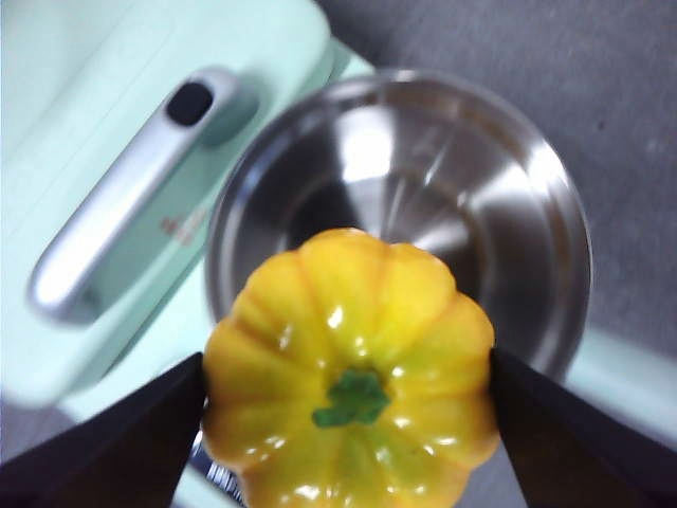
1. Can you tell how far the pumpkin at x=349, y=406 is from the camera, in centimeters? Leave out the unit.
10
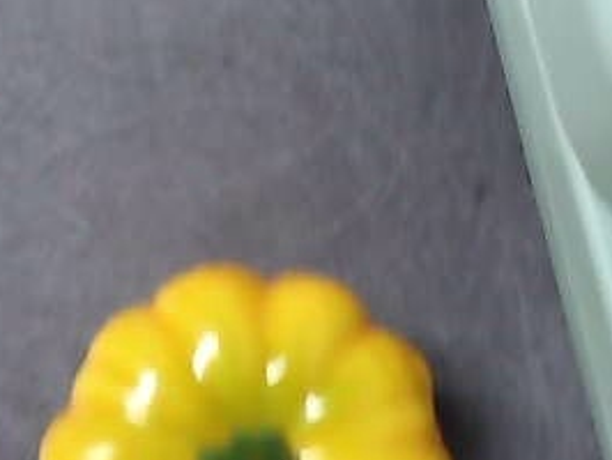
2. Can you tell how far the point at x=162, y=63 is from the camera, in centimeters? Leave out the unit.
27
